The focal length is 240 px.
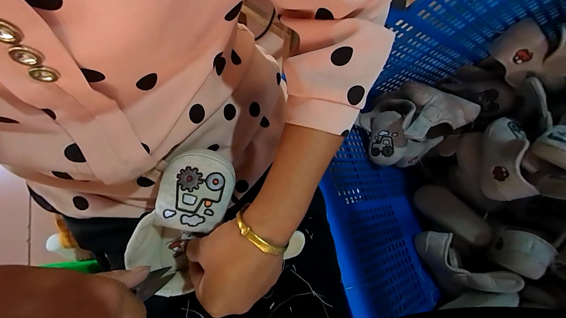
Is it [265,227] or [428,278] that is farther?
[428,278]

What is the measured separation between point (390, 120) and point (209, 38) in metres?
0.411

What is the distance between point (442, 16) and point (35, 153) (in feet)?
1.609

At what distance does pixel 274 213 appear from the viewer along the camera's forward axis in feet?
0.594

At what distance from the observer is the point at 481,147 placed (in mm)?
445

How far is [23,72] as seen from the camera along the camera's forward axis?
0.132 m

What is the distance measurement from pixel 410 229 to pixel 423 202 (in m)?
0.074

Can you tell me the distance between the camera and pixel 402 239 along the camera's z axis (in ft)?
1.556

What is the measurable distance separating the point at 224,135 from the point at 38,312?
195mm

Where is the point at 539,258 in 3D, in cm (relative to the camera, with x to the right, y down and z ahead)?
(39.3, 15.3, 37.0)

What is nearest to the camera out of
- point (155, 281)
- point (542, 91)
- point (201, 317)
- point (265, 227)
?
point (265, 227)

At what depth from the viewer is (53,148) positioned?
0.175 metres

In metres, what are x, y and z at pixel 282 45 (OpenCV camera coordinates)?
(-0.001, -0.292, 0.620)

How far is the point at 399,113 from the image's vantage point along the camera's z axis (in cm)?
48.4

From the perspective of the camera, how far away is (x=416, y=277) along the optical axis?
0.453m

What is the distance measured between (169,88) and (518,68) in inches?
21.40

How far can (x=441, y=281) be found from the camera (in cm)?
47.6

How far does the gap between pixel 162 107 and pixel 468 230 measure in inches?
21.84

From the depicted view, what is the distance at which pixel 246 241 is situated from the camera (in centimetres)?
18.4

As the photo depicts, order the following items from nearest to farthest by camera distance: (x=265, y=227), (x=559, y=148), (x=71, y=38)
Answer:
1. (x=71, y=38)
2. (x=265, y=227)
3. (x=559, y=148)

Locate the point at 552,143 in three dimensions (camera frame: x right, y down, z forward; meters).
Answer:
(0.395, -0.022, 0.354)

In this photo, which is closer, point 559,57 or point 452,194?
point 559,57
